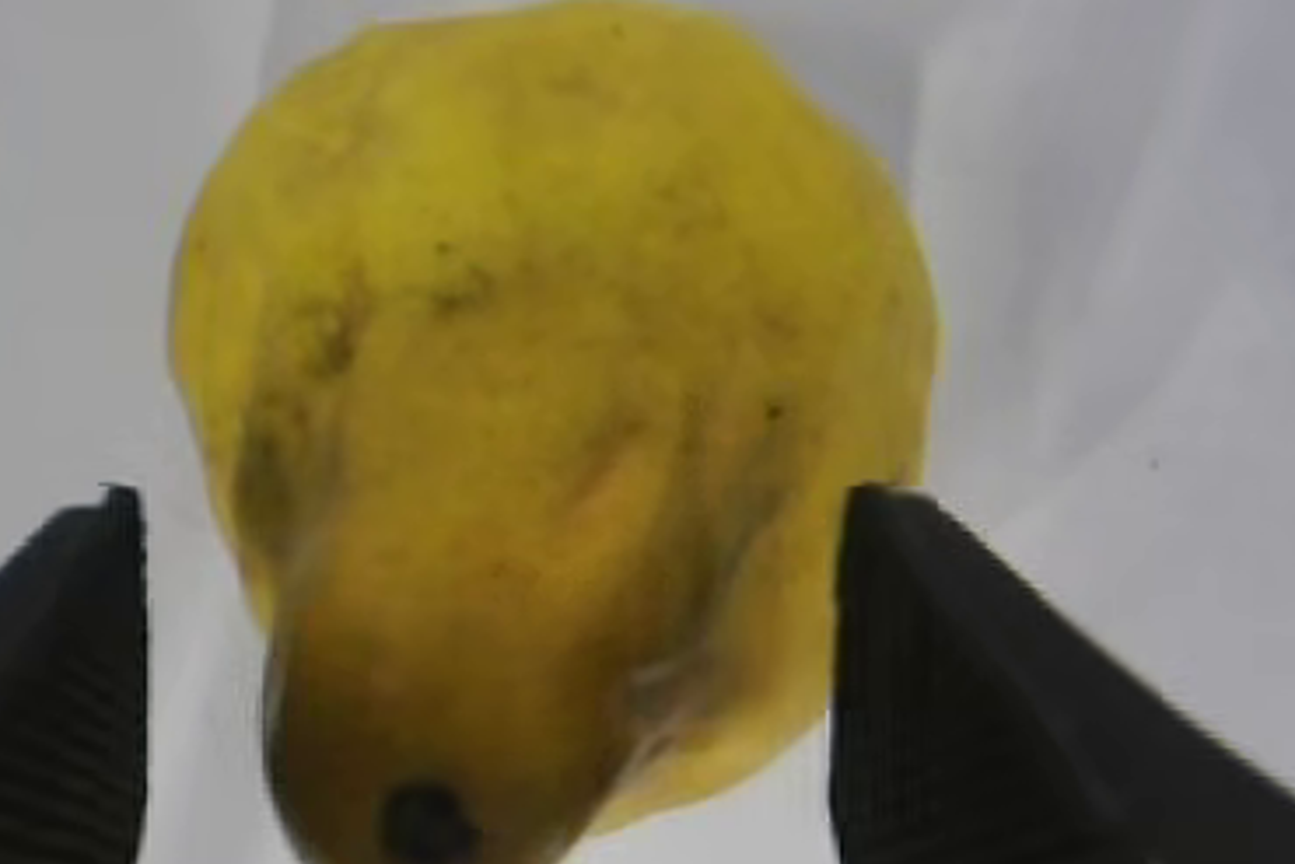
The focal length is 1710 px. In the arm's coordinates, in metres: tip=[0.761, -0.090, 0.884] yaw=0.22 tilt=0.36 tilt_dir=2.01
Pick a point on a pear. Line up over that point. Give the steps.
Pear: at (544, 425)
Spot straight below the gripper: (481, 615)
Gap right in the picture ≈ 0.004 m
Gap up in the picture ≈ 0.014 m
Picture right, in the arm's axes = (cos(yaw), sin(yaw)) = (cos(0.22), sin(0.22)) = (0.976, 0.218)
Picture up, in the arm's axes = (-sin(yaw), cos(yaw)) = (-0.218, 0.976)
Move = gap right × picture right + gap up × picture up = 0.004 × (0.976, 0.218) + 0.014 × (-0.218, 0.976) = (0.001, 0.015) m
New position = tip + move = (0.761, -0.090) + (0.001, 0.015) = (0.762, -0.075) m
Length of the move = √(0.001² + 0.015²) = 0.015 m
Lined up before moving (within 0.02 m)? 0.015 < 0.02, so yes
